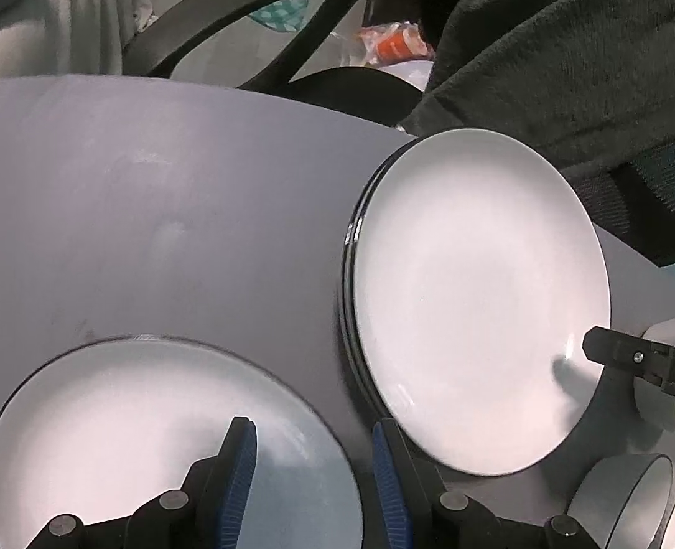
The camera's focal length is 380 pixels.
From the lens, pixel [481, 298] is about 7.6 in away.
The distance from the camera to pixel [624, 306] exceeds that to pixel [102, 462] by 5.1 in.
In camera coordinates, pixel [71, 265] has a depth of 5.8 in.
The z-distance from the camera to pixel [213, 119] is 7.0 in.
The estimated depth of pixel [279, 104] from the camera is 7.4 in.
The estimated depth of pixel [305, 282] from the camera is 7.1 in.
